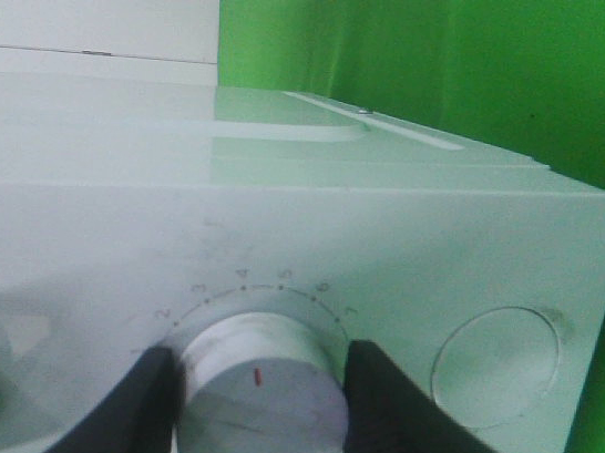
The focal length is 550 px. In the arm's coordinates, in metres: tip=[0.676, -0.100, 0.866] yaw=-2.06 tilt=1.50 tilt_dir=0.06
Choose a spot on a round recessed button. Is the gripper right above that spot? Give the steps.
Round recessed button: pixel (496, 364)
Where the gripper would land: (254, 389)
Offset right in the picture ≈ -0.003 m
Offset up in the picture ≈ 0.011 m
Picture right, in the arm's axes = (cos(yaw), sin(yaw)) = (cos(-2.06), sin(-2.06)) = (-0.470, -0.883)
Picture up, in the arm's axes = (-sin(yaw), cos(yaw)) = (0.883, -0.470)
Move = offset right * picture right + offset up * picture up = -0.003 * (-0.470, -0.883) + 0.011 * (0.883, -0.470) = (0.011, -0.003) m
Goal = tip + move = (0.676, -0.100) + (0.011, -0.003) = (0.687, -0.103) m
Length of the move = sqrt(0.011^2 + (-0.003)^2) = 0.011 m
Lined up (within 0.02 m)? 0.011 < 0.02, so yes
